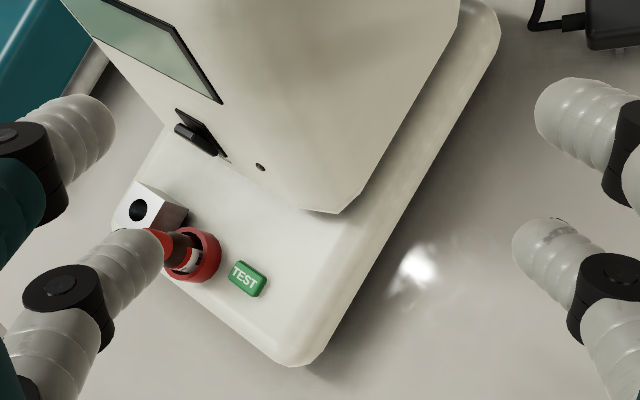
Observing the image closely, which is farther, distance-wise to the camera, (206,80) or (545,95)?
(206,80)

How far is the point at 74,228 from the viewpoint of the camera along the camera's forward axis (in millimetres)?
539

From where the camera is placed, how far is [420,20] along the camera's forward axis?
29.9 cm

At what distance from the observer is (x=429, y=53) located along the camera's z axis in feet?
1.072

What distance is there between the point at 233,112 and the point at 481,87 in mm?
220

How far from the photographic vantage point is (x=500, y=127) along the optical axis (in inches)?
15.78

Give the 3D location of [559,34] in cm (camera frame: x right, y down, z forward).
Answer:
(17.2, -11.9, 40.0)

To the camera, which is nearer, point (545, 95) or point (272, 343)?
point (545, 95)

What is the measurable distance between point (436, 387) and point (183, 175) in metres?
0.239

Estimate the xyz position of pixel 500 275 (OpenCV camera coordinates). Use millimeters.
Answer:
(122, 51, 377)

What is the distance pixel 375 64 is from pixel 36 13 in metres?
0.349

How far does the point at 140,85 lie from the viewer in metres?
0.346

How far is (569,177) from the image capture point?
1.229ft

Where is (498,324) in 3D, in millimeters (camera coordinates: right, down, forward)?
(119, 83, 370)

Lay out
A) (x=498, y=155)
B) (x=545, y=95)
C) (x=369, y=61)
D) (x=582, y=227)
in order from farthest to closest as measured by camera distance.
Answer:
(x=498, y=155), (x=582, y=227), (x=369, y=61), (x=545, y=95)

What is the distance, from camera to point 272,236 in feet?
1.258

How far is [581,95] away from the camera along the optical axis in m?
0.113

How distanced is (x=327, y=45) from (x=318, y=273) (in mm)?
169

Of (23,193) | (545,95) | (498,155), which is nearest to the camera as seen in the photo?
(23,193)

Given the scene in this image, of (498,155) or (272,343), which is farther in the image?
(498,155)

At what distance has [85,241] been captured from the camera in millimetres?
529

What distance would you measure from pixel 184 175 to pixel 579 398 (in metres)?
0.310
